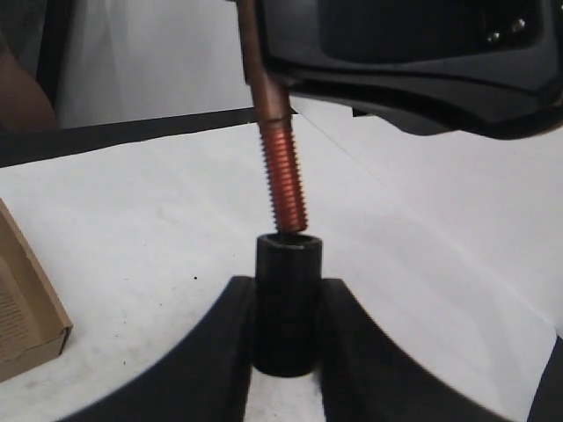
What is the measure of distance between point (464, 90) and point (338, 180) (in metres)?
0.65

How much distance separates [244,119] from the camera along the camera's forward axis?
2.588ft

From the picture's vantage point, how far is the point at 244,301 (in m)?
0.10

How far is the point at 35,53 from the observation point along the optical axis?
1435mm

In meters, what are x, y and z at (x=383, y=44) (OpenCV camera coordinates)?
(0.025, -0.036, 0.107)

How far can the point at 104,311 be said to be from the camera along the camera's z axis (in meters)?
0.40

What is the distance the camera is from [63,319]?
1.099 feet

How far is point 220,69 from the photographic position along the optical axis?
1.02 metres

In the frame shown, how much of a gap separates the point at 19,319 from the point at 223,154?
1.231 ft

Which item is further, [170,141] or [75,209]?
[170,141]

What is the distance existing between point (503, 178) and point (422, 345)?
31.9cm

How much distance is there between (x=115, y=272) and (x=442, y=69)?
1.315ft

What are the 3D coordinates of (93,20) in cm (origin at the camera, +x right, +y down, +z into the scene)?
(-55.5, -50.5, 129.0)

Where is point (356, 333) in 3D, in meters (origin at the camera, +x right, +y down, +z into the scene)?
(0.015, 0.028, 0.086)

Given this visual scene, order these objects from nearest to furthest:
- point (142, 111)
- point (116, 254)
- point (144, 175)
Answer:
1. point (116, 254)
2. point (144, 175)
3. point (142, 111)

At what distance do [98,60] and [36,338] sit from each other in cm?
116.9

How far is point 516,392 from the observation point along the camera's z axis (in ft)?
1.81

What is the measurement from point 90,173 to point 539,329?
692mm

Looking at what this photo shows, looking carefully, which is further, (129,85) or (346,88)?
(129,85)

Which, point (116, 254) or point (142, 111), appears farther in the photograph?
point (142, 111)

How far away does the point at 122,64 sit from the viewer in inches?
49.61

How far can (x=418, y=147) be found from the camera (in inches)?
30.52

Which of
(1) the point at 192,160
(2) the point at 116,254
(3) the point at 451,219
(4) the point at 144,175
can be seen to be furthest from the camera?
(3) the point at 451,219
